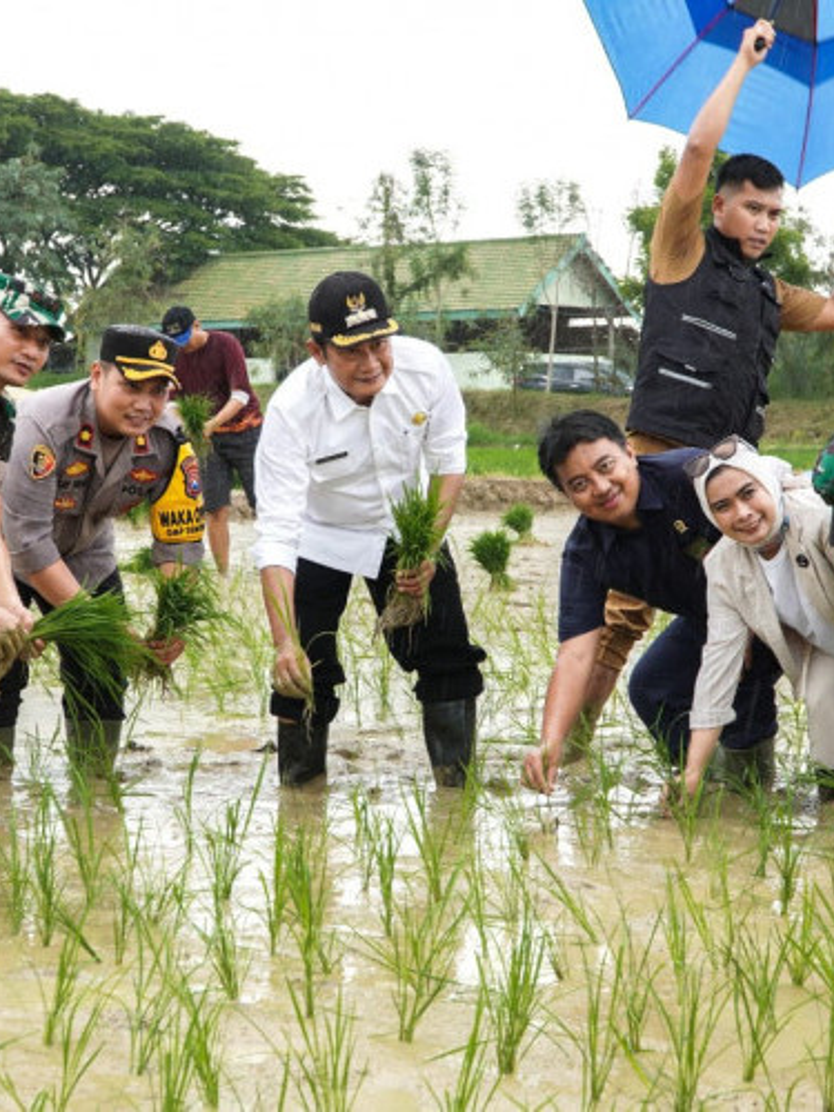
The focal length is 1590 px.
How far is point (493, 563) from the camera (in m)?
9.109
